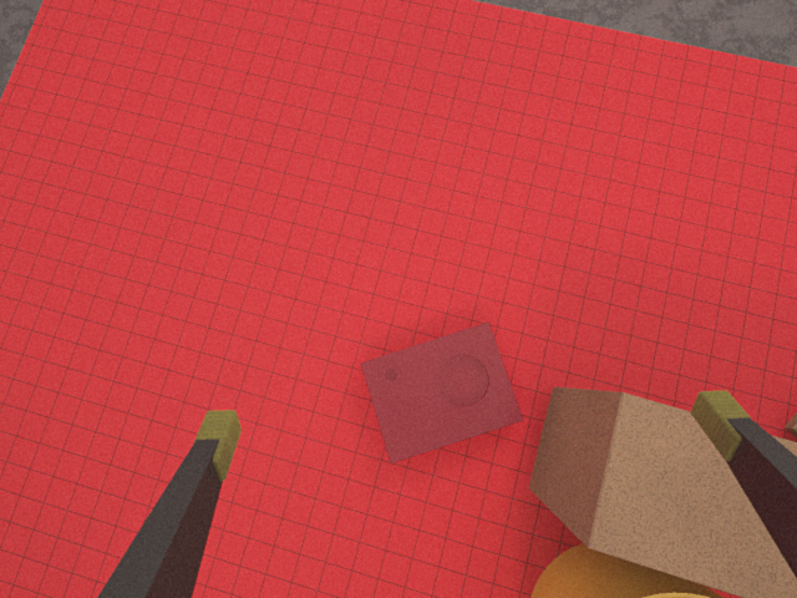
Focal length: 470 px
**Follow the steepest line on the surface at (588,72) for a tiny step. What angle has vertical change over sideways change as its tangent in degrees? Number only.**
0

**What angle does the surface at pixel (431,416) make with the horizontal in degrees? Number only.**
0

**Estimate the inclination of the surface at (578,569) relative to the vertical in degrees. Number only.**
4

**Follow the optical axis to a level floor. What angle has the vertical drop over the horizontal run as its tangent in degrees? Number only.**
80

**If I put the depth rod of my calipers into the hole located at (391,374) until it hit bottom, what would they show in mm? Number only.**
3

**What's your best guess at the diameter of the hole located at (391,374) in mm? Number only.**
8

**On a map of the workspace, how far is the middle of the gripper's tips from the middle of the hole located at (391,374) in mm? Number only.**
31

